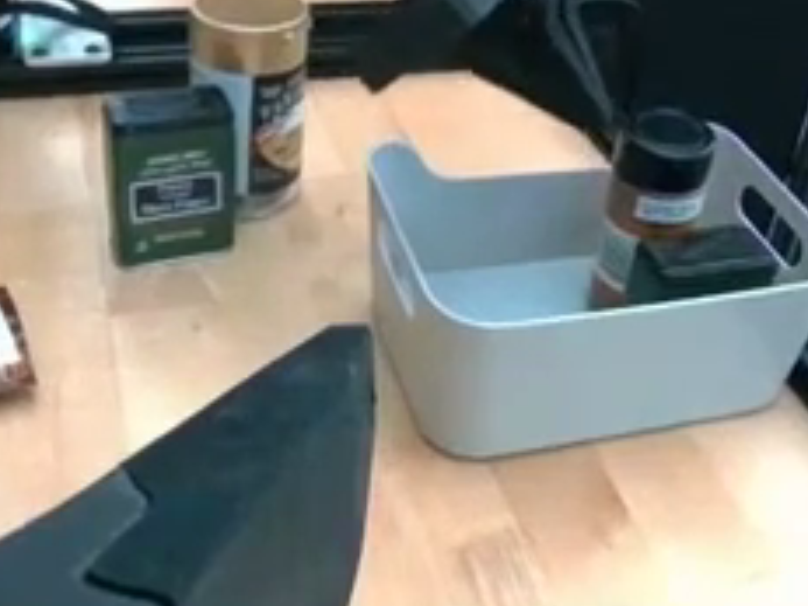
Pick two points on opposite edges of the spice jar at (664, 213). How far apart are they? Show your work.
True span ~ 4.2 cm
Opposite edges: (605, 203), (698, 219)
Span in pixels = sqrt((698 - 605)**2 + (219 - 203)**2) = 94 px
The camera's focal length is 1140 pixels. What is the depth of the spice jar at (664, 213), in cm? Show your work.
Distance from the camera = focal length * true span / span in pixels = 1140 * 4.2 / 94 = 50.9 cm
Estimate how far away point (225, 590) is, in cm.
6.4
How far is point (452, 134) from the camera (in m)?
0.700
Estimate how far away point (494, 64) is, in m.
0.469
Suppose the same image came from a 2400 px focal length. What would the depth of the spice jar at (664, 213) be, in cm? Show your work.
Distance from the camera = focal length * true span / span in pixels = 2400 * 4.2 / 94 = 107.2 cm
